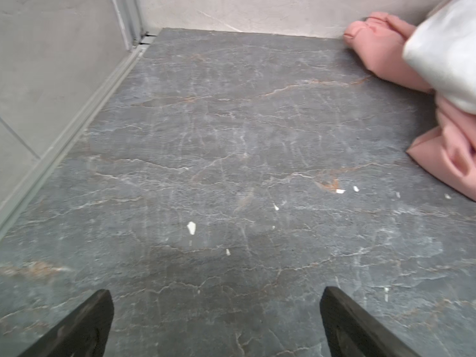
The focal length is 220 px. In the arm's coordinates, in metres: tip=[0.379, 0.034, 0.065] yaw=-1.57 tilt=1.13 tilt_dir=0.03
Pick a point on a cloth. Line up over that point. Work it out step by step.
Cloth: pixel (470, 152)
Spot straight below the gripper: (219, 326)
Error right in the image ≈ 0.198 m
Error up in the image ≈ 0.102 m
Image right, in the arm's axes = (cos(yaw), sin(yaw)) = (cos(-1.57), sin(-1.57)) = (0.001, -1.000)
Image up, in the arm's axes = (-sin(yaw), cos(yaw)) = (1.000, 0.001)
Move = error right * image right + error up * image up = 0.198 * (0.001, -1.000) + 0.102 * (1.000, 0.001) = (0.102, -0.198) m
Target = tip + move = (0.379, 0.034) + (0.102, -0.198) = (0.481, -0.164) m
Distance to move = sqrt(0.102^2 + (-0.198)^2) = 0.223 m
Already lined up (within 0.02 m)? 0.223 >= 0.02, so no
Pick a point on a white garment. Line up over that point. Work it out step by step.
White garment: pixel (464, 50)
Spot straight below the gripper: (219, 326)
Error right in the image ≈ 0.212 m
Error up in the image ≈ 0.176 m
Image right, in the arm's axes = (cos(yaw), sin(yaw)) = (cos(-1.57), sin(-1.57)) = (0.001, -1.000)
Image up, in the arm's axes = (-sin(yaw), cos(yaw)) = (1.000, 0.001)
Move = error right * image right + error up * image up = 0.212 * (0.001, -1.000) + 0.176 * (1.000, 0.001) = (0.176, -0.212) m
Target = tip + move = (0.379, 0.034) + (0.176, -0.212) = (0.555, -0.178) m
Distance to move = sqrt(0.176^2 + (-0.212)^2) = 0.276 m
Already lined up (within 0.02 m)? 0.276 >= 0.02, so no
